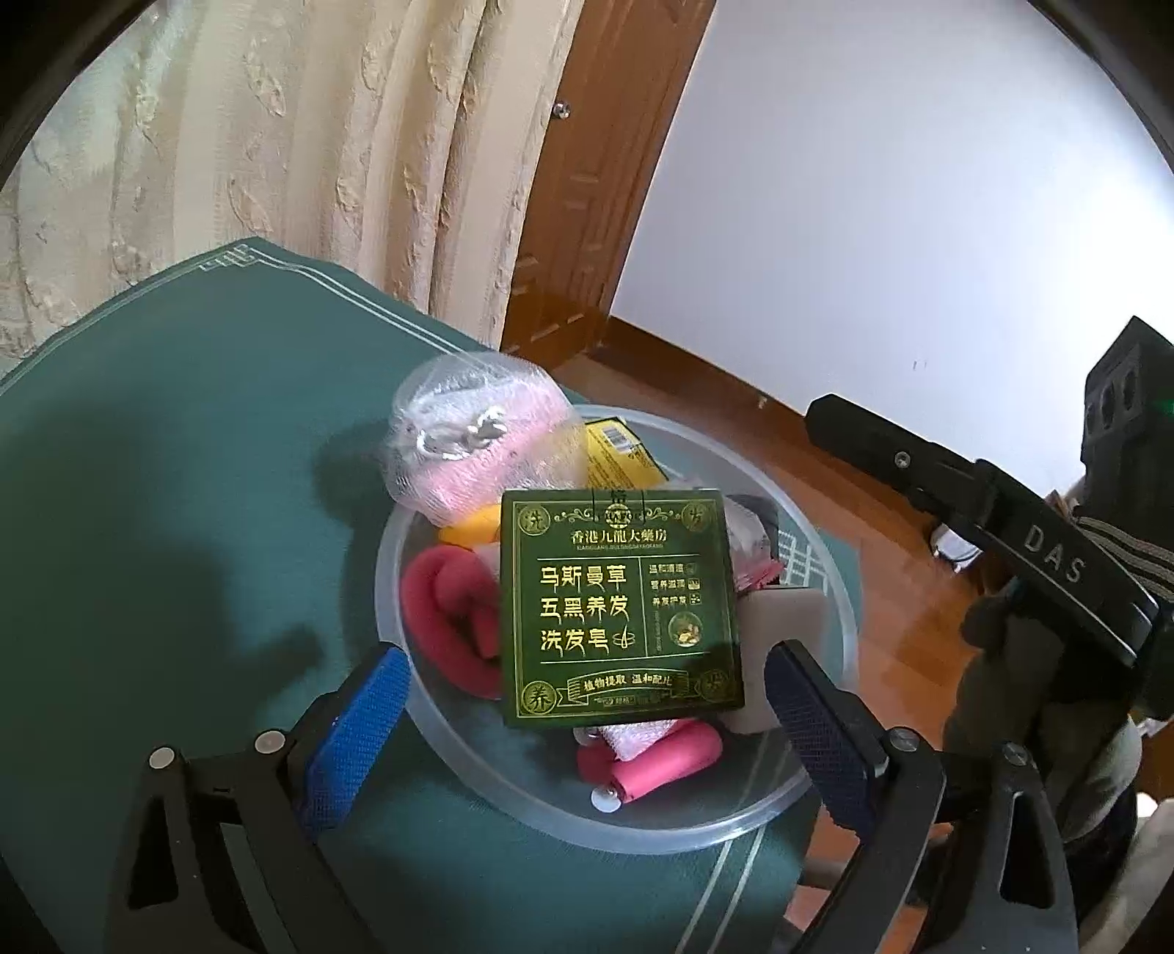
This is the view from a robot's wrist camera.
Q1. What's the actual width across the green box near (x=621, y=610) (m)?
A1. 0.064 m

Q2. Report the depth value at the bowl near (x=734, y=823). Measure in m.
A2. 0.126 m

Q3. What's the straight distance from the bowl near (x=734, y=823) over to the green box near (x=621, y=610) (m)?
A3. 0.094 m

Q4. If I'm looking through this camera, how far away is the green box near (x=621, y=610) (m)?
A4. 0.118 m

